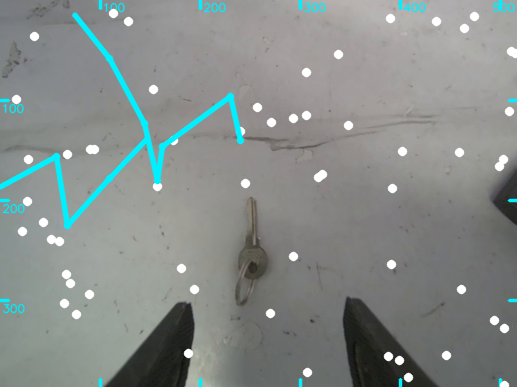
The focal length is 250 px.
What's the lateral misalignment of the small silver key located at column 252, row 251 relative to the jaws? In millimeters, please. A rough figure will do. 6mm to the left.
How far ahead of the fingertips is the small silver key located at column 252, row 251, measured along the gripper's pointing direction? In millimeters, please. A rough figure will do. About 41mm.
